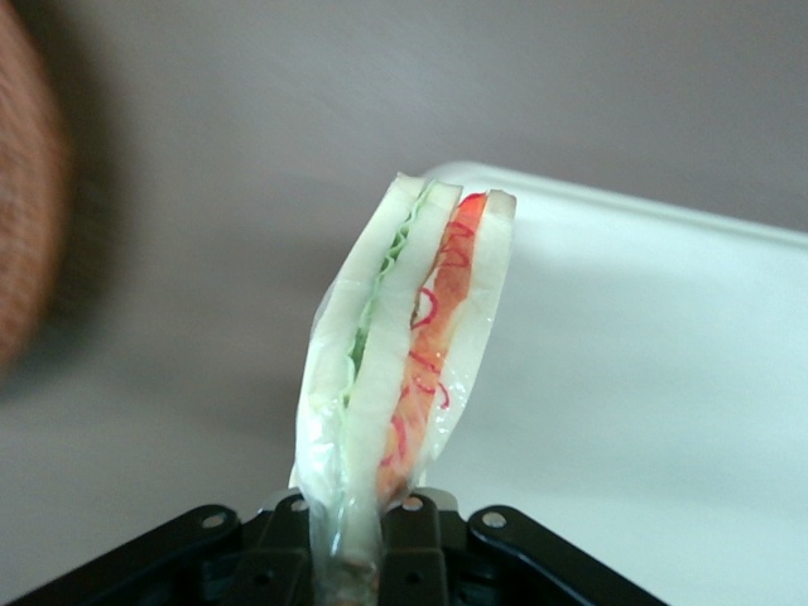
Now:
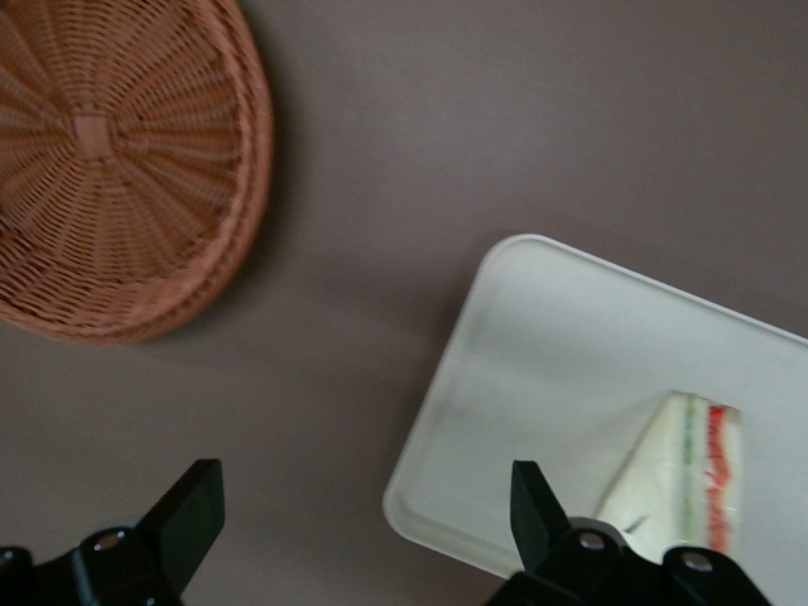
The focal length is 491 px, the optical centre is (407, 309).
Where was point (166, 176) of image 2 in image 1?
out of view
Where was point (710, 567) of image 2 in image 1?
on the gripper
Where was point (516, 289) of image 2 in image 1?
hidden
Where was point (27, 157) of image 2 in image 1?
out of view
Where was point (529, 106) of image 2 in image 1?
out of view
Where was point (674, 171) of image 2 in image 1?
[662, 47]
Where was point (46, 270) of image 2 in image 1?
out of view
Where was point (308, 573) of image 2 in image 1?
out of view
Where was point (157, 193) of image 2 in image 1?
out of view
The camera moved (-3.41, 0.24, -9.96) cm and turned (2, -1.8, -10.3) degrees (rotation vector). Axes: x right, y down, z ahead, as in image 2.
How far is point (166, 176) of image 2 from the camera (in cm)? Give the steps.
Same point in image 1: out of view, so can't triangulate
Estimated depth: about 35.9 cm
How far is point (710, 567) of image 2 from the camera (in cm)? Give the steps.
Same point in image 1: it moves with the camera, so can't triangulate
Estimated depth: about 9.2 cm
